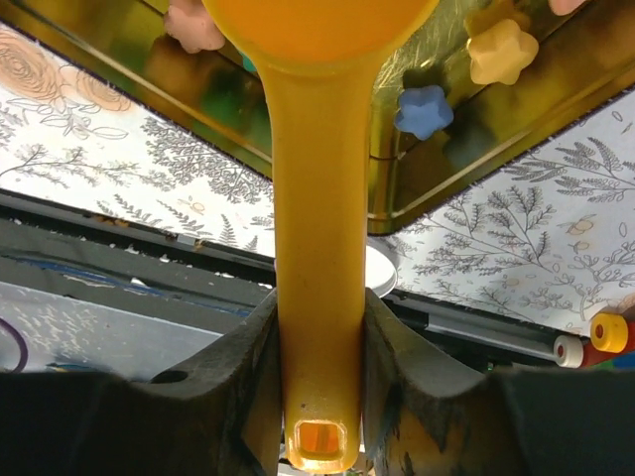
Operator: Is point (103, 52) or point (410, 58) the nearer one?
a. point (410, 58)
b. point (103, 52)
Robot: b. point (103, 52)
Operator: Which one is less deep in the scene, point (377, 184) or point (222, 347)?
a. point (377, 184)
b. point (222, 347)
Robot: b. point (222, 347)
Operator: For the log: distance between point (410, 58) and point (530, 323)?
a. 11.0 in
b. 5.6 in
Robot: a. 11.0 in
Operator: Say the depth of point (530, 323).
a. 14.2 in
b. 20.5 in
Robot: a. 14.2 in
